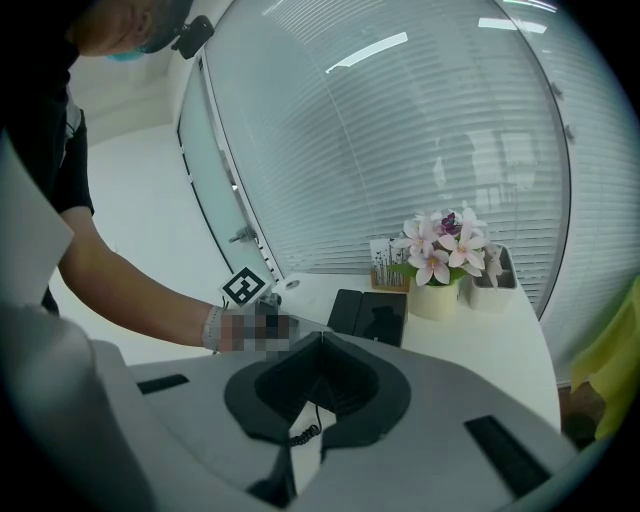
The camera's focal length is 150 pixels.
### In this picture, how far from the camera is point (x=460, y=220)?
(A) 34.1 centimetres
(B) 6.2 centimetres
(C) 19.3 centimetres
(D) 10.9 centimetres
(C) 19.3 centimetres

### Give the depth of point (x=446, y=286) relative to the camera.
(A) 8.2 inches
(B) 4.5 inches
(A) 8.2 inches

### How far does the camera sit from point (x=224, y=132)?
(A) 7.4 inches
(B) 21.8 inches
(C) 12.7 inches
(B) 21.8 inches

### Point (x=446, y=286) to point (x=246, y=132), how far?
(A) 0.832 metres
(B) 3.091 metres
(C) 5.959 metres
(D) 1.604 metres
(A) 0.832 metres

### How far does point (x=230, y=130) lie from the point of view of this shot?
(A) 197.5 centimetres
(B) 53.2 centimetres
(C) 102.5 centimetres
(B) 53.2 centimetres

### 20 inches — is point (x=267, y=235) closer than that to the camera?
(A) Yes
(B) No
(B) No

